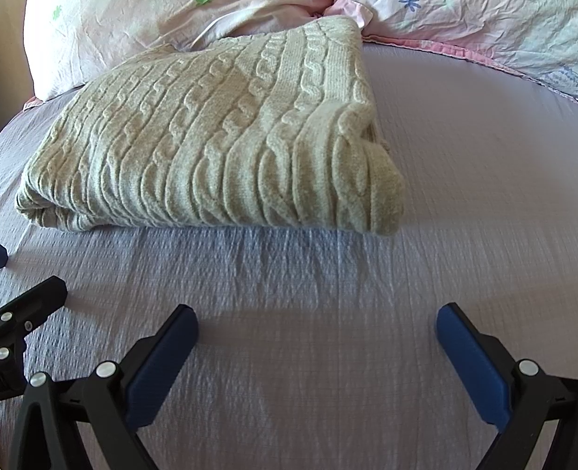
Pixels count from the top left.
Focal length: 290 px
> Depth reading at the sheet seen at column 506, row 185 in metres?
0.149
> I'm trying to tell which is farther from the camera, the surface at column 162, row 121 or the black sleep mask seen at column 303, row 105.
Can't see any black sleep mask.
> how far between the surface at column 443, row 455 and the surface at column 146, row 211
In metres, please.
0.160
> For this image, determine the depth of the surface at column 263, row 305. In metres, please.
0.121
